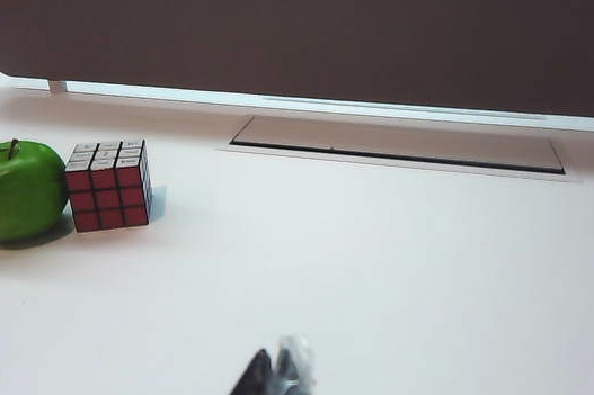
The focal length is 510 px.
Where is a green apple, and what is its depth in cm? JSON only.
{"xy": [14, 191], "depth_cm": 38.7}
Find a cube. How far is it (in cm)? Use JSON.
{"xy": [106, 172], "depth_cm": 41.3}
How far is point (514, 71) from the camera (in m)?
0.619
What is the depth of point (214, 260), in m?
0.398
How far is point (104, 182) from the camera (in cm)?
41.7
